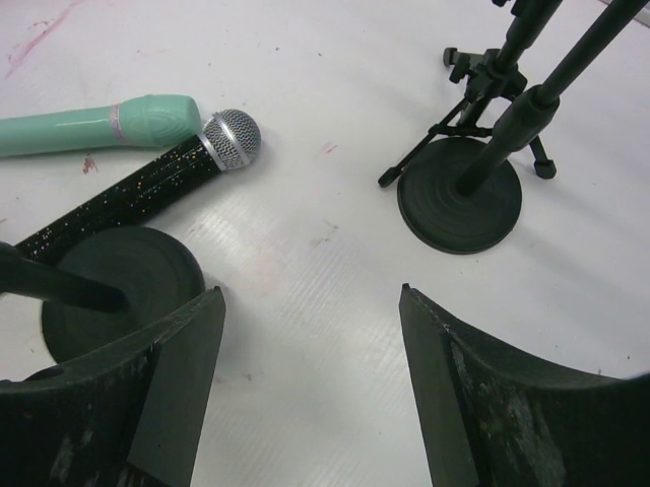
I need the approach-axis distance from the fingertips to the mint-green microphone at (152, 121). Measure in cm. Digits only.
22.0
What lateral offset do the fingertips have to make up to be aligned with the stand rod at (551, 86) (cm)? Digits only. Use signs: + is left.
-12.5
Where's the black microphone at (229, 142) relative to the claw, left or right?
left
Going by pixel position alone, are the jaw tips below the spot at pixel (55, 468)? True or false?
False.
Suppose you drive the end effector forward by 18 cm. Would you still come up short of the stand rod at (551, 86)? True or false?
False.
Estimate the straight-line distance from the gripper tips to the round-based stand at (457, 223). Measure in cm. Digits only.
23.0
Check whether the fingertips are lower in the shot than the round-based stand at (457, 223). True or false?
True.
